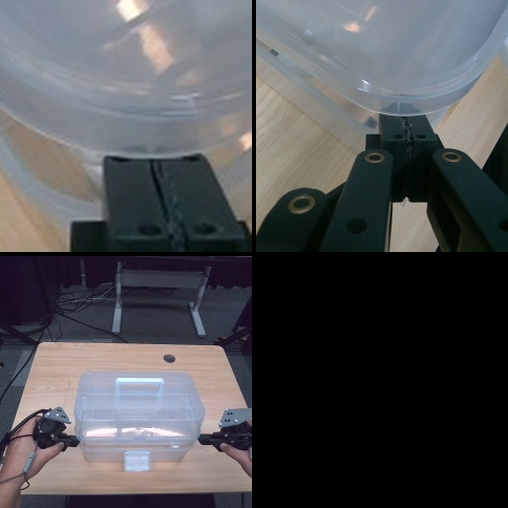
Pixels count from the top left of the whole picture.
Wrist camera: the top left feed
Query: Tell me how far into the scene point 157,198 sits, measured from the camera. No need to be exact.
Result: It's 4 in away.
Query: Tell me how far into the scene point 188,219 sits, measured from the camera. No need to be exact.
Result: It's 3 in away.
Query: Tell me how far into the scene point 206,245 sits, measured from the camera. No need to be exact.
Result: It's 3 in away.
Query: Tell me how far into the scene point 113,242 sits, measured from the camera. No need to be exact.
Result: It's 3 in away.
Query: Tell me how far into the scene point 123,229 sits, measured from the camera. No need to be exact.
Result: It's 3 in away.
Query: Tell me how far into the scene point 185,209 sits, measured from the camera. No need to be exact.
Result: It's 3 in away.
